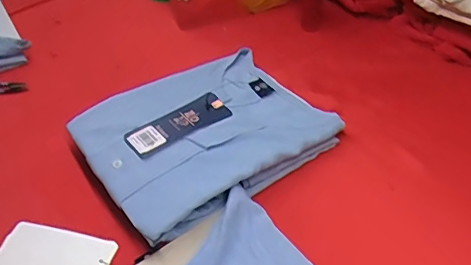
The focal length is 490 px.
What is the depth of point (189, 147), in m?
0.544
